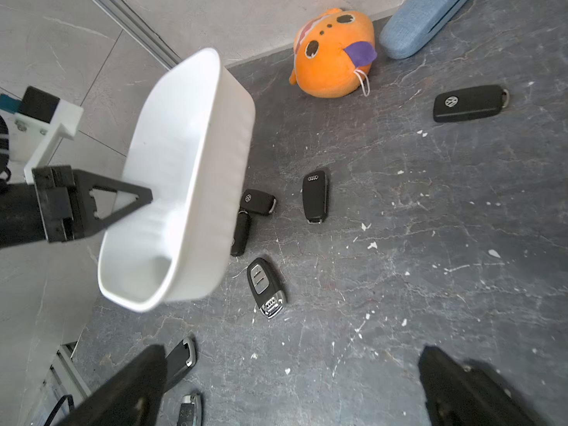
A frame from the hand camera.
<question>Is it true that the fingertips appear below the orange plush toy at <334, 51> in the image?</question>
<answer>Yes.</answer>
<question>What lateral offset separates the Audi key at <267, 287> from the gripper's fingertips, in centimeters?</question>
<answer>Compared with the fingertips, the Audi key at <267, 287> sits off to the side by 4.0 centimeters to the left.</answer>
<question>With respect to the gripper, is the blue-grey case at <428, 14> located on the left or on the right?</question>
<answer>Relative to my fingers, the blue-grey case at <428, 14> is on my right.</answer>
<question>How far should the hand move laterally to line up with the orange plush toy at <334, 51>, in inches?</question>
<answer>To line the gripper up with the orange plush toy at <334, 51>, it needs to move 1.8 inches to the right.</answer>
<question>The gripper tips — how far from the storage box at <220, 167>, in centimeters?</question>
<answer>The distance separating the storage box at <220, 167> from the fingertips is 18.2 centimeters.</answer>
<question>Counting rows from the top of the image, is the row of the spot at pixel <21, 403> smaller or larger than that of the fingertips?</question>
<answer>The row number is larger for the spot at pixel <21, 403>.</answer>
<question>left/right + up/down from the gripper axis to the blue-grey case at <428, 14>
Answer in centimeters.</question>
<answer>The sideways and vertical offset from the gripper's axis to the blue-grey case at <428, 14> is 16.8 centimeters to the right and 14.6 centimeters up.</answer>
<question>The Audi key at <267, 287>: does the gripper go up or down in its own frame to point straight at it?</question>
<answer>In the gripper's frame, the vertical direction toward the Audi key at <267, 287> is down.</answer>
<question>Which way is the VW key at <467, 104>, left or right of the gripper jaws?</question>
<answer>The VW key at <467, 104> is positioned to the gripper's right.</answer>
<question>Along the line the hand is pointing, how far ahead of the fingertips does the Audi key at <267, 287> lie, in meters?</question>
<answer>Moving straight along its axis, the tool tip reaches the level of the Audi key at <267, 287> after 0.198 meters.</answer>
